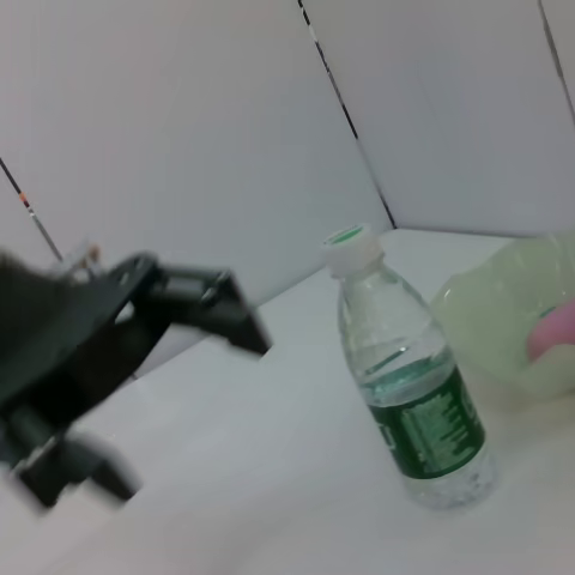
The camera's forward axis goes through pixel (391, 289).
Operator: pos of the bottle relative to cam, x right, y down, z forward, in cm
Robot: (1.3, 5.3, 40.6)
